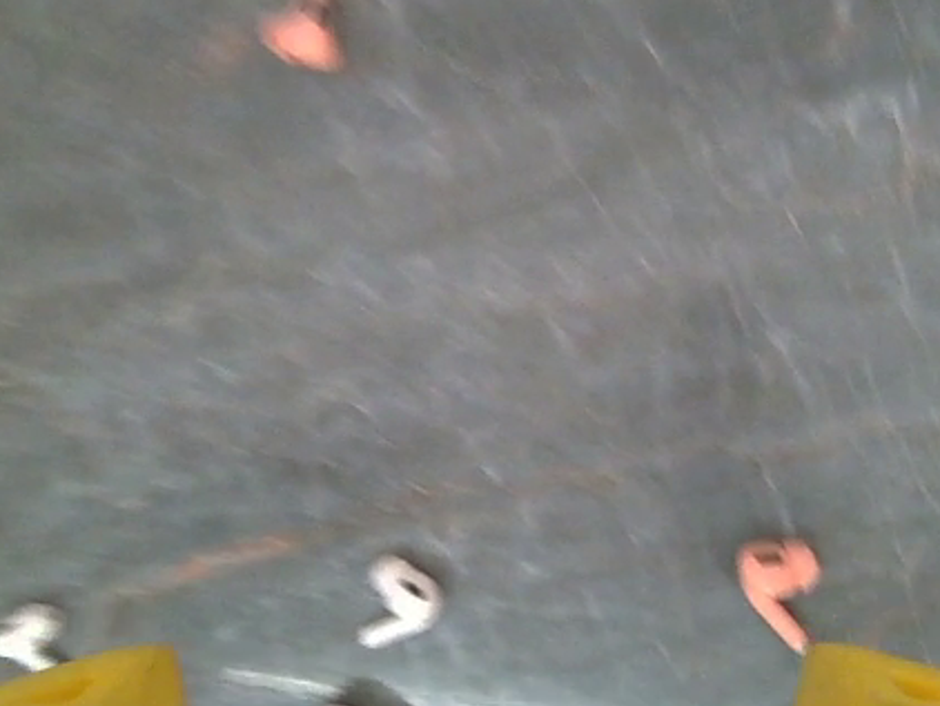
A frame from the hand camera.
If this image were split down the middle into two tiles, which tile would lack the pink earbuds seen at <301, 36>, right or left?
right
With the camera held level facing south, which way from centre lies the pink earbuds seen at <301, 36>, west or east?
east
